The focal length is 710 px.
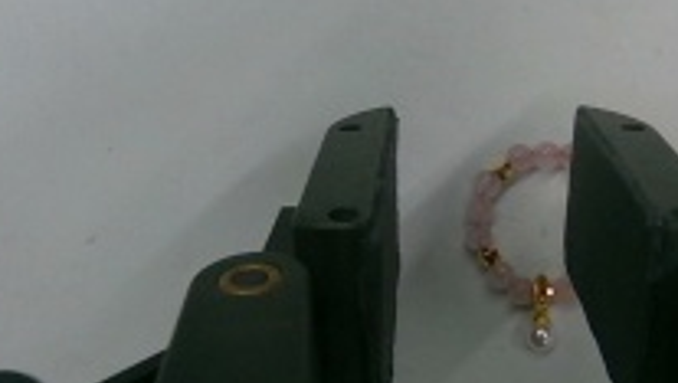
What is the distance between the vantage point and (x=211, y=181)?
12.7 centimetres

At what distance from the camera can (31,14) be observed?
136mm

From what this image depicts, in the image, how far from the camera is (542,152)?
11.7 cm

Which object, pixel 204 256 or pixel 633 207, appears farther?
pixel 204 256

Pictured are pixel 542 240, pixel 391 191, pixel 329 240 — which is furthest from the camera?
pixel 542 240

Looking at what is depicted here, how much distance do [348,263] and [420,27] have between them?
6.2 centimetres

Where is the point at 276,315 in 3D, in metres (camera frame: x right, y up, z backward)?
(-0.006, -0.012, -0.069)

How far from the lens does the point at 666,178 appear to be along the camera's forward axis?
7.8 cm

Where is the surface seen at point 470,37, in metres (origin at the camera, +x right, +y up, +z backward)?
(0.023, 0.027, -0.122)

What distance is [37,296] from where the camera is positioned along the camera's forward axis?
130mm

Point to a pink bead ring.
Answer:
(519,237)

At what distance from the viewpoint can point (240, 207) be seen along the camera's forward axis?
126 mm

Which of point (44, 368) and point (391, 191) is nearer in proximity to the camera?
point (391, 191)

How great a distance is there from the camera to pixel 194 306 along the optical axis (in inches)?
2.83

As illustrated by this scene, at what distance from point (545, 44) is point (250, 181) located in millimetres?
56

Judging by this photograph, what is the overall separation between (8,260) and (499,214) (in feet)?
0.28

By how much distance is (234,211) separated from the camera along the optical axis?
0.13 meters

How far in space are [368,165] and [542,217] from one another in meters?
0.04
